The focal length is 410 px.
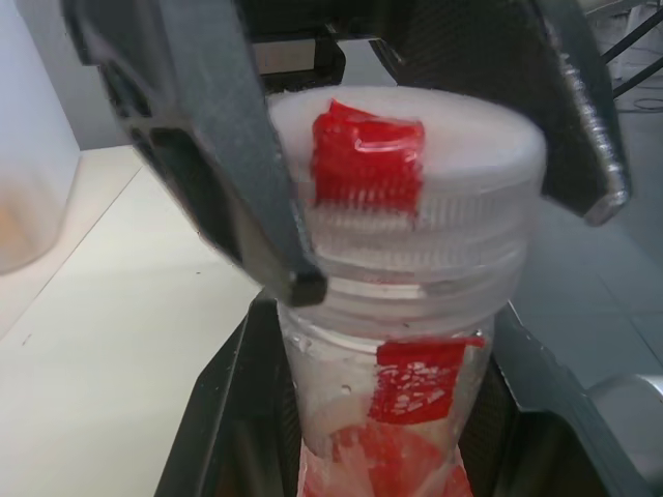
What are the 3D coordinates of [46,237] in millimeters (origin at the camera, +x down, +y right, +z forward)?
(-8, -288, 407)

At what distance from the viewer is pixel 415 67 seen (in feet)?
0.260

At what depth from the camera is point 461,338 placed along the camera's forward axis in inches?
2.13

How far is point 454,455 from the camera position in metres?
0.064

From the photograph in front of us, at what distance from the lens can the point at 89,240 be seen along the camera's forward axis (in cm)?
42.5

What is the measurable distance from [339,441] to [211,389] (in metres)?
0.020

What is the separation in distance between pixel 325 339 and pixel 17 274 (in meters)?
0.451

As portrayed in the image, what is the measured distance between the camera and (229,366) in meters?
0.062

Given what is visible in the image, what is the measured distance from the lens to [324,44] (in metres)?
0.093

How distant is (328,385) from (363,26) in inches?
2.90

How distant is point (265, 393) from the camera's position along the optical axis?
0.056 metres

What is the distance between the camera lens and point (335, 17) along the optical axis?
87 millimetres

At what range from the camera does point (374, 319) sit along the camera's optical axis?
51mm

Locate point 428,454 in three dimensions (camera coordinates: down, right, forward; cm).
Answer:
(3.1, 1.4, 6.0)

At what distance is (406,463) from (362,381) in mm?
16

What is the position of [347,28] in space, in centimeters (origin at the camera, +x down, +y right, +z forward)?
(-4.7, 0.3, 8.9)

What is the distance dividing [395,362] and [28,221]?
0.447 m

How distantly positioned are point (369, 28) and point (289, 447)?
3.23 inches
